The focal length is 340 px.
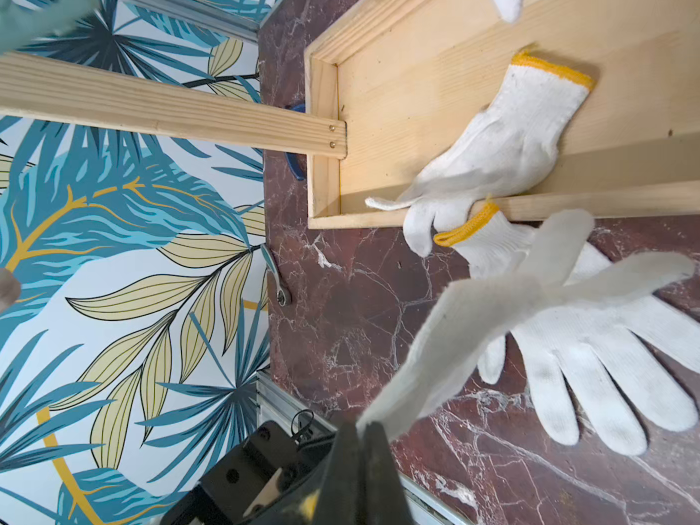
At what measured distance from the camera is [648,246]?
227 millimetres

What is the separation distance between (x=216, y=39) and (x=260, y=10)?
113 millimetres

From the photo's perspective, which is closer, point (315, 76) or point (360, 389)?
point (315, 76)

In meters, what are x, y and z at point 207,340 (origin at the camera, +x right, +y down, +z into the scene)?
(-0.305, 0.155, 0.741)

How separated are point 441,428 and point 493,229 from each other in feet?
0.76

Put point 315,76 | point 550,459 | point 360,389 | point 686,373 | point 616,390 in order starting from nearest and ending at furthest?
point 686,373 → point 616,390 → point 550,459 → point 315,76 → point 360,389

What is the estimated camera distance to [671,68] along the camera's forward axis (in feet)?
0.67

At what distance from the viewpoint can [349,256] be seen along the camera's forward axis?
0.50m

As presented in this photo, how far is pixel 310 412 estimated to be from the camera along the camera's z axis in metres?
0.61

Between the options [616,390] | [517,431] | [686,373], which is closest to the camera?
[686,373]

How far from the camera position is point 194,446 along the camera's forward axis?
2.410 ft

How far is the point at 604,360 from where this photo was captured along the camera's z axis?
0.816 ft

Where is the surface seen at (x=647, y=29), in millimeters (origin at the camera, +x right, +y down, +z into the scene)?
(197, -144, 212)

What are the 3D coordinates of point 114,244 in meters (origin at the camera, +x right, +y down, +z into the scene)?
(-0.433, -0.032, 0.633)

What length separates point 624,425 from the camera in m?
0.24

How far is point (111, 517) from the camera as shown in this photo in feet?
2.14

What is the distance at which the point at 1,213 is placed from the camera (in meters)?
0.54

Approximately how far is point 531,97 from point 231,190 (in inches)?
25.31

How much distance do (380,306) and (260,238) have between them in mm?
445

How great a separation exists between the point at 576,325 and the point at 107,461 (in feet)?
2.57

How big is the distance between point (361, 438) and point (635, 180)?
10.00 inches

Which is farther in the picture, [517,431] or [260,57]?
[260,57]

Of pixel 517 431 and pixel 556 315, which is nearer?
pixel 556 315
